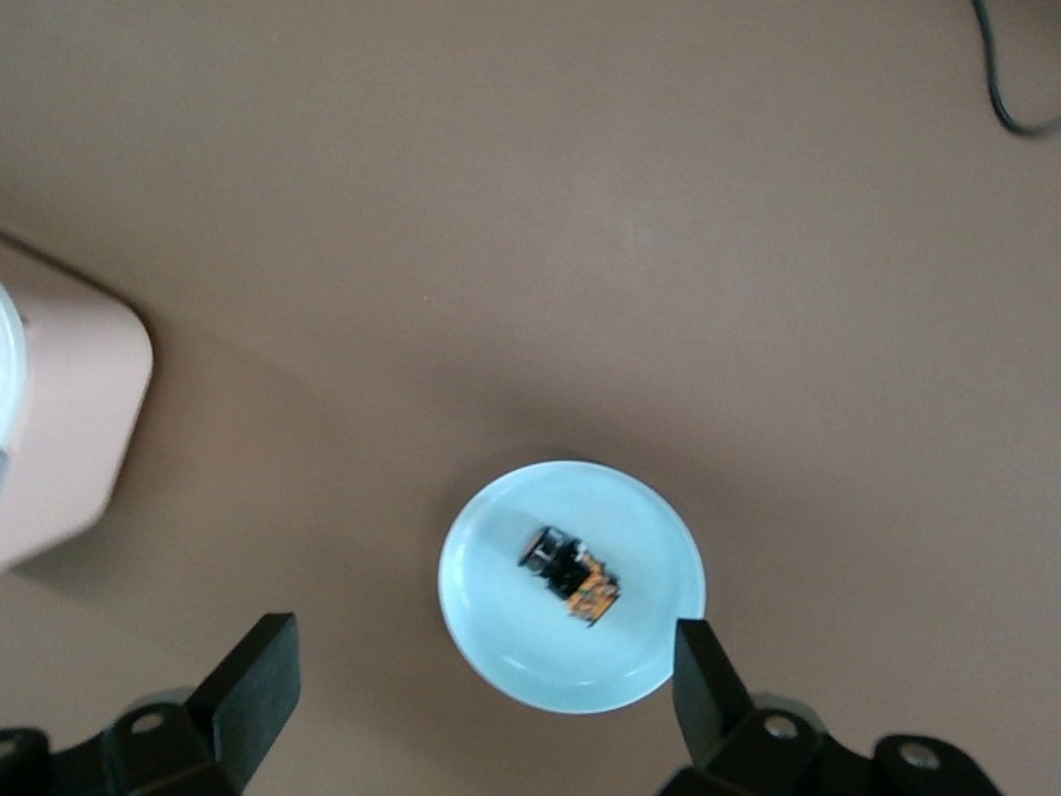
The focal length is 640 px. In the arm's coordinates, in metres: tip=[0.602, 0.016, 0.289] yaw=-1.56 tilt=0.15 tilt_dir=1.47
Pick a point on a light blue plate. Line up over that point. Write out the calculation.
Light blue plate: at (561, 664)
Spot straight below the gripper: (577, 444)
Offset right in the image ≈ -0.013 m
Offset up in the image ≈ -0.162 m
Image right, in the arm's axes = (cos(yaw), sin(yaw)) = (cos(-1.56), sin(-1.56)) = (0.011, -1.000)
Image up, in the arm's axes = (-sin(yaw), cos(yaw)) = (1.000, 0.011)
Move = offset right × image right + offset up × image up = -0.013 × (0.011, -1.000) + (-0.162) × (1.000, 0.011) = (-0.162, 0.011) m
Goal = tip + move = (0.602, 0.016) + (-0.162, 0.011) = (0.440, 0.027) m
Length of the move = √((-0.162)² + 0.011²) = 0.162 m
Lined up before moving (within 0.02 m)? 0.162 ≥ 0.02, so no
